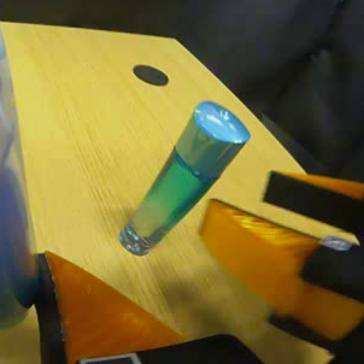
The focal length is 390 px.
[INFO] viewer distance to the bottle @ (184, 179): 0.24 meters
[INFO] the point at (279, 70) range from camera: 0.84 meters
[INFO] the point at (230, 98) or the point at (273, 116) farther away: the point at (273, 116)
[INFO] camera depth of the point at (252, 327): 0.31 meters
[INFO] dist the bottle @ (184, 179) to the point at (46, 145): 0.16 meters
[INFO] distant one of the point at (31, 198), the point at (46, 145): the point at (46, 145)
